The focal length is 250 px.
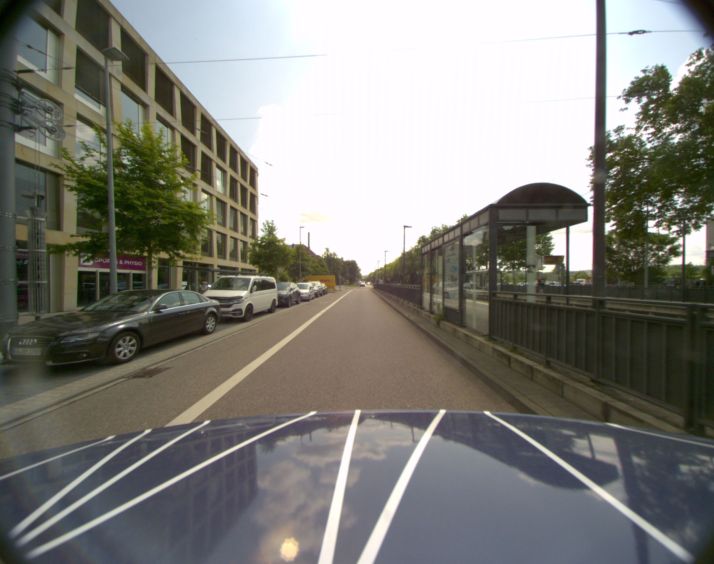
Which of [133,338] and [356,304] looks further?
[356,304]

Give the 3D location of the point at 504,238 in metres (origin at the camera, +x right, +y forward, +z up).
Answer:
(4.23, 7.26, 1.35)

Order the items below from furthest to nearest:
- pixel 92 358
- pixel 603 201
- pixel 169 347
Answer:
pixel 603 201
pixel 169 347
pixel 92 358

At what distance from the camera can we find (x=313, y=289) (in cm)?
2275

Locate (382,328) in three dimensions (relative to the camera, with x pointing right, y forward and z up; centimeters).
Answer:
(83, 866, -152)

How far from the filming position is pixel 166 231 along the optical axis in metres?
12.1

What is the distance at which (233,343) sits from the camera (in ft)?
24.2

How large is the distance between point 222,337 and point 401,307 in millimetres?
9187

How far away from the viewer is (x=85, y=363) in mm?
4366

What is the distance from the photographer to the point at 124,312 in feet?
21.8

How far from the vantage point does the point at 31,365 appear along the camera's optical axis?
4123mm

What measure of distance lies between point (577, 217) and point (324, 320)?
9.07 m

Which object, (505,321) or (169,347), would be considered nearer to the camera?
(505,321)

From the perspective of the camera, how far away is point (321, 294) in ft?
97.3

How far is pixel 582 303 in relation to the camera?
1498 cm

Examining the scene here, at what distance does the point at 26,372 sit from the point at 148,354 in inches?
77.2

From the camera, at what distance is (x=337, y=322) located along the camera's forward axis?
1067cm

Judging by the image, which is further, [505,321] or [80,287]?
[80,287]

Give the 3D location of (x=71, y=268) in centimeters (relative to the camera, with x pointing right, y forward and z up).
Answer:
(-1545, 1351, 90)

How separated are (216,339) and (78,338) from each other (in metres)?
3.57

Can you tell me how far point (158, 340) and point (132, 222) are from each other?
6.35 m

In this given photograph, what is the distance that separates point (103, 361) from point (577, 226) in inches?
357

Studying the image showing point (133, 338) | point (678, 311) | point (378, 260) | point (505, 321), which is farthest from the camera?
point (378, 260)
